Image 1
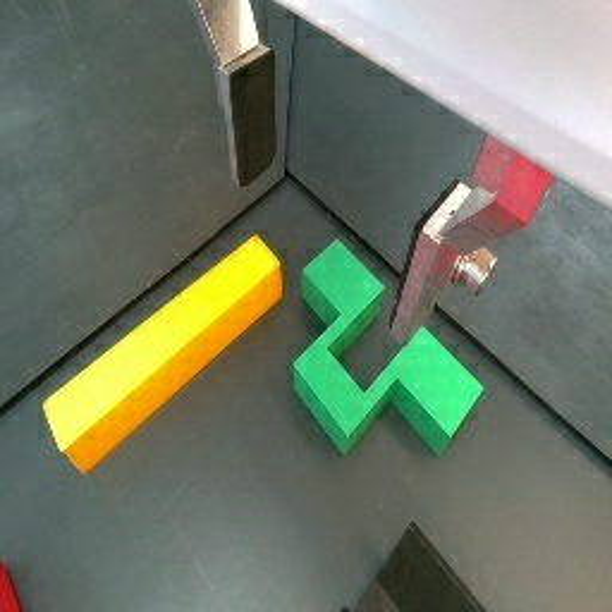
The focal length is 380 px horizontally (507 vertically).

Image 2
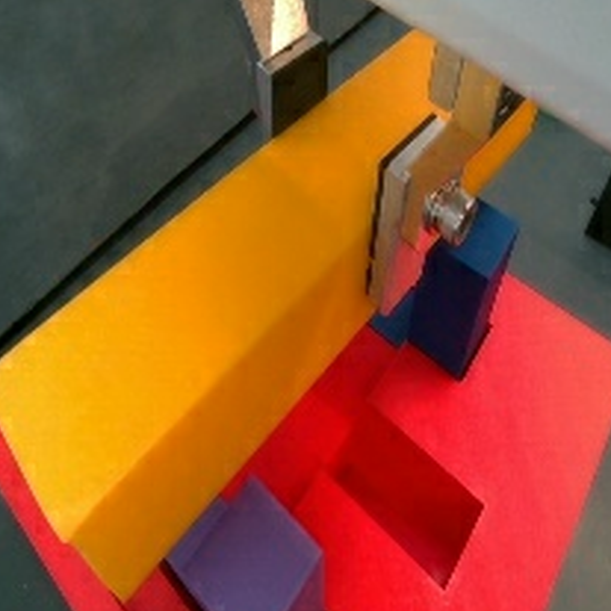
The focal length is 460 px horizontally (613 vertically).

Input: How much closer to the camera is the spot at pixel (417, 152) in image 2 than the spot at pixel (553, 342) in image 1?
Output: 19.3 centimetres
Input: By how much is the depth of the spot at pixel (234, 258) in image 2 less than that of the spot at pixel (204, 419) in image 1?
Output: 19.2 centimetres
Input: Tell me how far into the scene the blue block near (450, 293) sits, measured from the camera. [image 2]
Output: 19.9 centimetres
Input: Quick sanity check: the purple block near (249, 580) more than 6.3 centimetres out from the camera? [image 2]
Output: yep
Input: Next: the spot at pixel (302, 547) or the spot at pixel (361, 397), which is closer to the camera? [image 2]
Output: the spot at pixel (302, 547)
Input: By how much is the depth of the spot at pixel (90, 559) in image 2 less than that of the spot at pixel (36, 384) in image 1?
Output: 23.1 centimetres
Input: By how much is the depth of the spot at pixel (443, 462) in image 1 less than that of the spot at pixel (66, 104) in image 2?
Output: 4.6 centimetres
